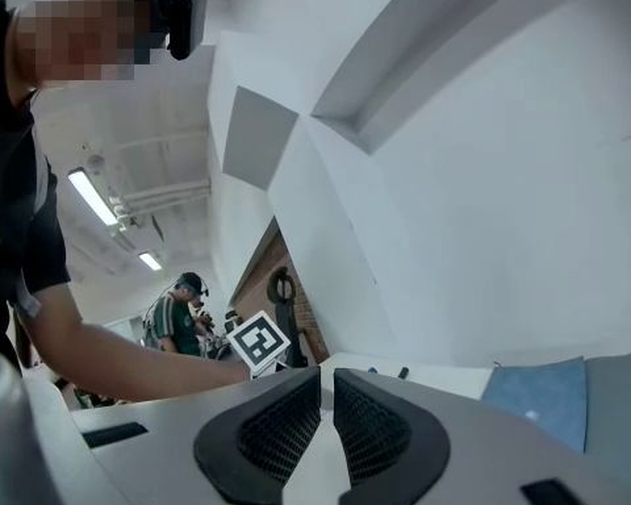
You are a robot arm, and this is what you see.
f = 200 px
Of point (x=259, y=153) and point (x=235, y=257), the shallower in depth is point (x=259, y=153).
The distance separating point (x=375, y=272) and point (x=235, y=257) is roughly 1831 millimetres.
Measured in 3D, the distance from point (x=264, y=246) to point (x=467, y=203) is 1242 millimetres.
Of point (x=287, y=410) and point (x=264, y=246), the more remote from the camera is point (x=264, y=246).
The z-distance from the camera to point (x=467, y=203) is 377 millimetres.
